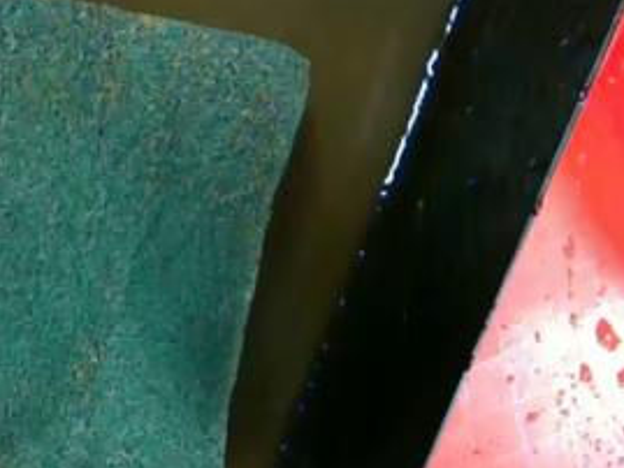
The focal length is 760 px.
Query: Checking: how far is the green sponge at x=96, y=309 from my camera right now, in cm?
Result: about 12.8 cm
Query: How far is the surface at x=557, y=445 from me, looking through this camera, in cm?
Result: about 18.9 cm
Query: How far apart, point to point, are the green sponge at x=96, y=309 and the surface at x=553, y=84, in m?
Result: about 0.085 m
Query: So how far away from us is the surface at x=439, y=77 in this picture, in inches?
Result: about 6.3 in
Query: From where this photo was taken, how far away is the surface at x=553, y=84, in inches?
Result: about 5.4 in
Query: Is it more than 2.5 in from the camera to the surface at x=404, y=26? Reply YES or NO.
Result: YES
